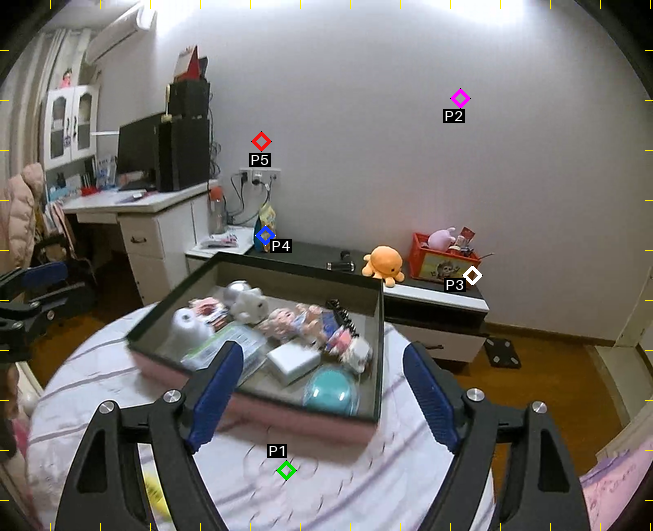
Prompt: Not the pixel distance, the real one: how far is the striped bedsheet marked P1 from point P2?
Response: 141.6 cm

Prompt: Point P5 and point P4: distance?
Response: 50.4 cm

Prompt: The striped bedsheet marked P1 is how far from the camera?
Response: 17.5 cm

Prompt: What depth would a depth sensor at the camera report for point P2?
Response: 83.2 cm

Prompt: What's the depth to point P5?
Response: 113.5 cm

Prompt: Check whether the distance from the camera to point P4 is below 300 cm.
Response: yes

